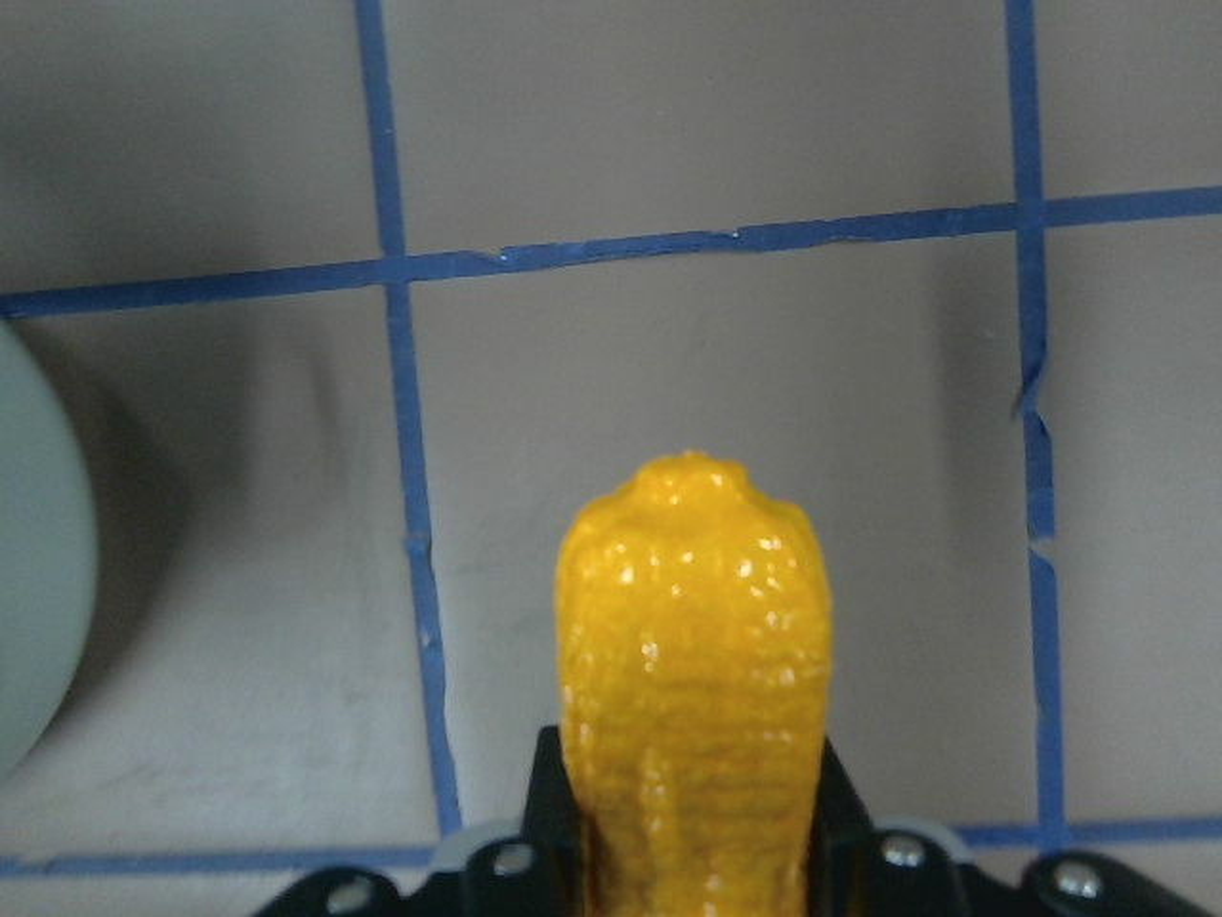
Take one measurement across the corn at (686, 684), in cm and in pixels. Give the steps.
Actual size ≈ 4.1 cm
Edges: (562, 684), (825, 684)
Size in pixels = 825 - 562 = 263 px
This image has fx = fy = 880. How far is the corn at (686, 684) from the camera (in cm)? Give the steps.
Depth = focal length * actual size / size in pixels = 880 * 4.1 / 263 = 13.7 cm
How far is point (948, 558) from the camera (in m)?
0.37
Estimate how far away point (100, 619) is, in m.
0.40
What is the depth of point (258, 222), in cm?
37.4
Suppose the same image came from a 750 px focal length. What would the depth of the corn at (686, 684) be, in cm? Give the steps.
Depth = focal length * actual size / size in pixels = 750 * 4.1 / 263 = 11.7 cm
